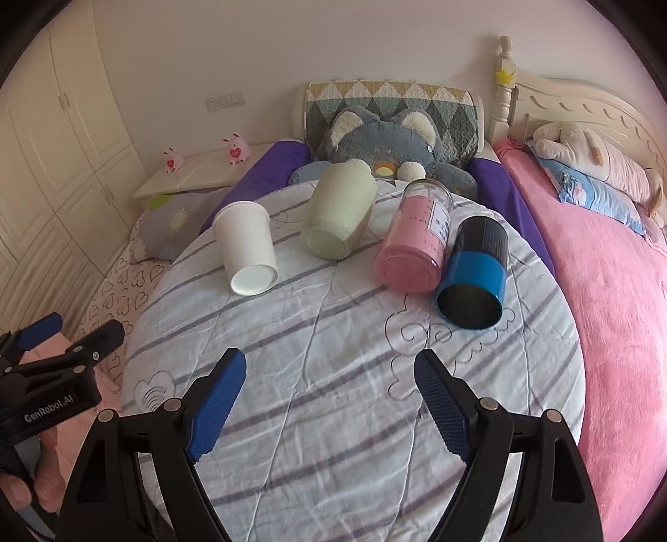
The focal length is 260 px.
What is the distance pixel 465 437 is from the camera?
0.202 feet

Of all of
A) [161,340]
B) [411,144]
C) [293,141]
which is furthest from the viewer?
[293,141]

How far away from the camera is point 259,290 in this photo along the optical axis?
27.9cm

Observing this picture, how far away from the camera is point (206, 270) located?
31.2 cm

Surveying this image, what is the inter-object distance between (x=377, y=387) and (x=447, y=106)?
0.968 meters

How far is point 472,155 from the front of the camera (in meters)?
0.741

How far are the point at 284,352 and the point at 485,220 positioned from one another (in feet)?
0.805

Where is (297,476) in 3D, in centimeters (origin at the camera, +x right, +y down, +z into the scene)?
(-2.4, 15.1, 16.3)

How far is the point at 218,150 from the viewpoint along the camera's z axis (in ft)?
4.133

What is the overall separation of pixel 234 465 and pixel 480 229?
12.51 inches

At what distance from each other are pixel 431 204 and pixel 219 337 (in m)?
0.262

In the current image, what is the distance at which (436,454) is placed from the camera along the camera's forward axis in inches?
6.28

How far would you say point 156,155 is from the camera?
53.00 inches

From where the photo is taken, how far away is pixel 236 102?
1.005 meters

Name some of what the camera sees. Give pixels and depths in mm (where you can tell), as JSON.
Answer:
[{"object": "grey plush bear", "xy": [384, 142], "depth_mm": 723}, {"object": "pink glass cup", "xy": [417, 242]}, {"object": "white paper cup", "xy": [248, 246], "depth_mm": 253}, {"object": "pink blanket", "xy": [605, 292]}, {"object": "pale green cup", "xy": [340, 217], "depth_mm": 262}, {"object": "patterned cushion", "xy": [392, 100], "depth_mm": 740}]

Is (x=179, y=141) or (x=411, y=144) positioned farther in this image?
(x=179, y=141)

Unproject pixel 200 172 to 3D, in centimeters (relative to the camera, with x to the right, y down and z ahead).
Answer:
(-66.3, -58.9, 112.2)

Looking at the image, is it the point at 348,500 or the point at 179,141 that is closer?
the point at 348,500
